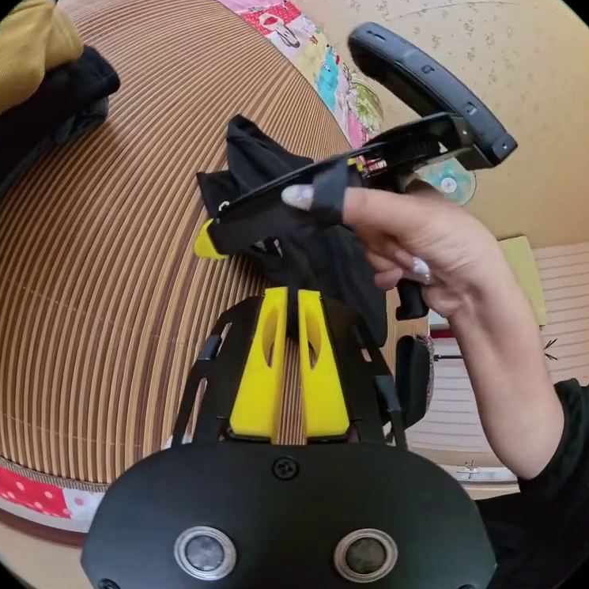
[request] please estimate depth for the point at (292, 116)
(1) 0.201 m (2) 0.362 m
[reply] 2
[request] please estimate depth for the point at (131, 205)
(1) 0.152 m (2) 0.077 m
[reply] 1
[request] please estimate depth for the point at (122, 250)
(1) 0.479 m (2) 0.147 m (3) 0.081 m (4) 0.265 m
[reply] 2
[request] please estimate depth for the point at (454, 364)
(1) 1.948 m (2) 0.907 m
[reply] 1
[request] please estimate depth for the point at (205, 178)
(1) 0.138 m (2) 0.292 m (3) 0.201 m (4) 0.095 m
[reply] 3
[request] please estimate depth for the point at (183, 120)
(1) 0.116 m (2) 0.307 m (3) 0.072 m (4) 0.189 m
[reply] 4
